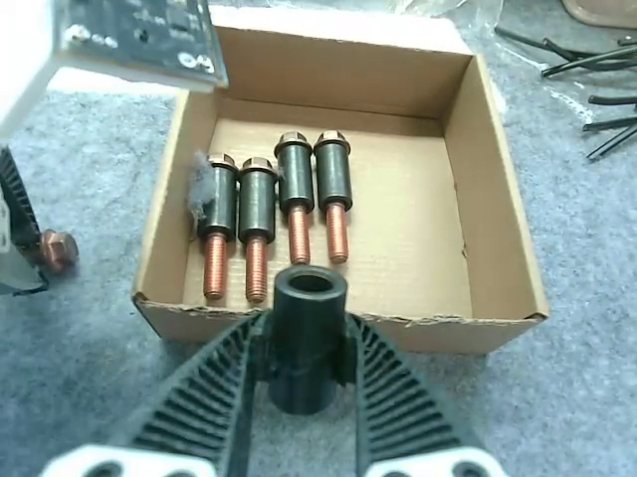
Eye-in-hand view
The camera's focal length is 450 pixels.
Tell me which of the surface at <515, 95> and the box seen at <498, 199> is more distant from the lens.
The surface at <515, 95>.
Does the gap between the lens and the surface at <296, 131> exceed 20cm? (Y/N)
Y.
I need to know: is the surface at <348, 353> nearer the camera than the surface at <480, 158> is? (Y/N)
Y.
